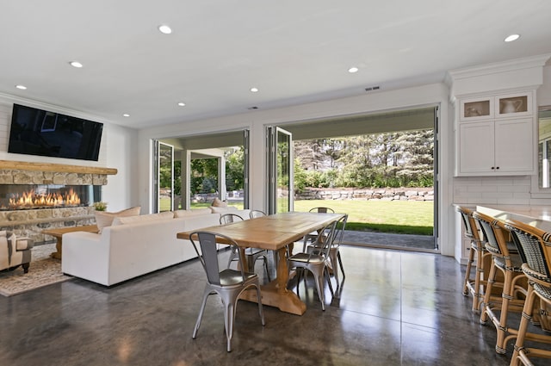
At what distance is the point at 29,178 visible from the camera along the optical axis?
554cm

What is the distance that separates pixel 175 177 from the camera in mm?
10031

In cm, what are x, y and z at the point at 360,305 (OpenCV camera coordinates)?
(85, 123, 267)

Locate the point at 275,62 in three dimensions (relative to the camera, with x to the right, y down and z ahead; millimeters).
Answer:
(-6, -1721, 3793)

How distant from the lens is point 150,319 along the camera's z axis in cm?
239

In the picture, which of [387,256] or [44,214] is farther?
[44,214]

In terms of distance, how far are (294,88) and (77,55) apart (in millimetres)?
3239

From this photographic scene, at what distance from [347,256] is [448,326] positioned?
7.61 ft

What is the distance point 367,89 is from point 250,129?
8.95ft

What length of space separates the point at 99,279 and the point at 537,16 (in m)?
5.59

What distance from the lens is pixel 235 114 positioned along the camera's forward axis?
6484mm

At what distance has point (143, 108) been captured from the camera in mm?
6008

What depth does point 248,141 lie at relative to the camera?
632cm

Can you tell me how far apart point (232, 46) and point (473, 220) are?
3337mm

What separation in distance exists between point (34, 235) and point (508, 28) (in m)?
8.47

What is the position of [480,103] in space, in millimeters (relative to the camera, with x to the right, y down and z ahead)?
(3072, -1185, 3975)

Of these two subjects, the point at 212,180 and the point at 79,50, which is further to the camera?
the point at 212,180

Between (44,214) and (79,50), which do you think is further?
(44,214)

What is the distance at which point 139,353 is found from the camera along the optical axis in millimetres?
1910

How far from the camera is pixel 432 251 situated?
15.3 feet

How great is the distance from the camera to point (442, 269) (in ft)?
12.4

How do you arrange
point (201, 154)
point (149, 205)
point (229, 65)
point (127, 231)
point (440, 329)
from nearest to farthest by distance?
point (440, 329)
point (127, 231)
point (229, 65)
point (149, 205)
point (201, 154)

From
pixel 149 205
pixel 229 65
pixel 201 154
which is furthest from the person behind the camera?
pixel 201 154
